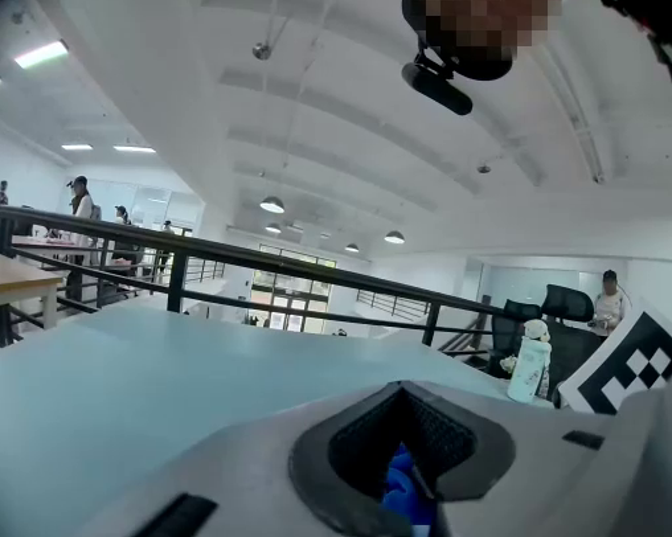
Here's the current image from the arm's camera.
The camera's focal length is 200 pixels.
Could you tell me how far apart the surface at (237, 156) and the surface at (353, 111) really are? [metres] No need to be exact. I'd say 3.35 metres.
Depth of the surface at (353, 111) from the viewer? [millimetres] 3044 millimetres or so.
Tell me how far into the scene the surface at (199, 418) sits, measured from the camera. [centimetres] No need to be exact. It's roughly 20 centimetres from the lens.
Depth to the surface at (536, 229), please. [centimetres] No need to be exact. Depth: 277 centimetres.
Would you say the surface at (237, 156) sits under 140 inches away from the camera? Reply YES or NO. NO
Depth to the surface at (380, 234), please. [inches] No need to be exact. I'd say 278 inches.
